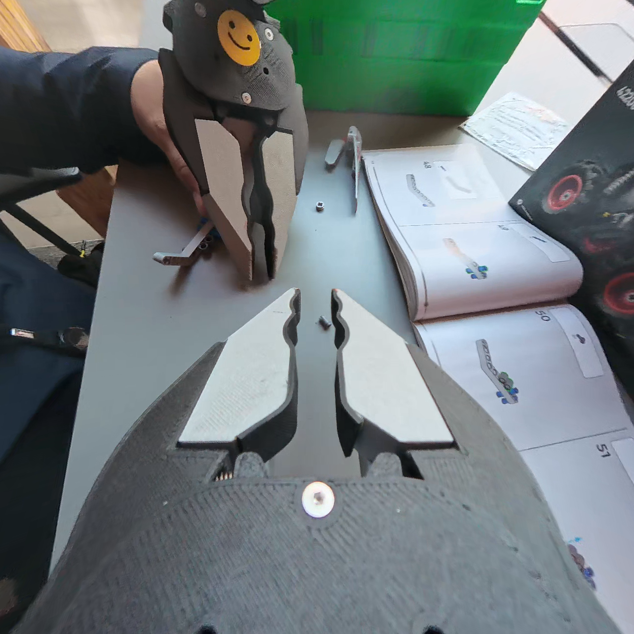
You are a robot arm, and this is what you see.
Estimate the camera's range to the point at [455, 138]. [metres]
0.292 metres.

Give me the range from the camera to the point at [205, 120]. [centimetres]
16.0 centimetres.

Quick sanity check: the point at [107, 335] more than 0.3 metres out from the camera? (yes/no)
No.

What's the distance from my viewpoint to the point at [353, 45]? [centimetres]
24.4 centimetres.

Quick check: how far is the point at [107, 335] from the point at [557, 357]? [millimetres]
323 millimetres.

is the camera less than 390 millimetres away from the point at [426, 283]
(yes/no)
Yes.

